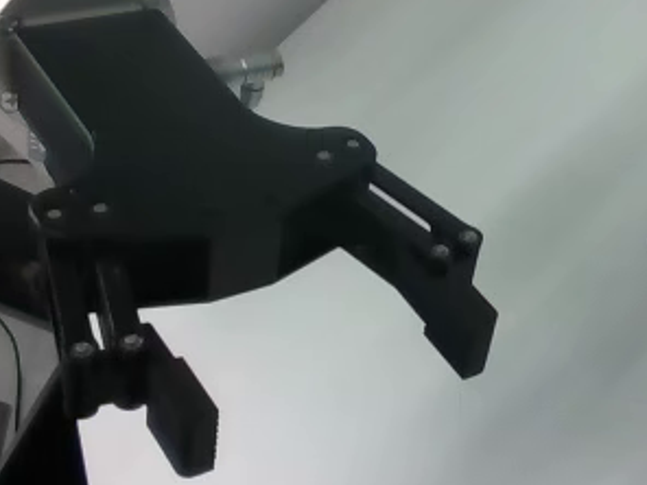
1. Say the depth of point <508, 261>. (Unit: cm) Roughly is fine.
50 centimetres.
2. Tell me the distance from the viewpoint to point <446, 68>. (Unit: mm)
652 millimetres.
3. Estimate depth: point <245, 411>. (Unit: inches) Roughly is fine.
22 inches.
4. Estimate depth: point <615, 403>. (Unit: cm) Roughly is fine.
41 centimetres.
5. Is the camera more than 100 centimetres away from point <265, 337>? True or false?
False.
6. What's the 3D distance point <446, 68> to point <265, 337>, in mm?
166 millimetres.
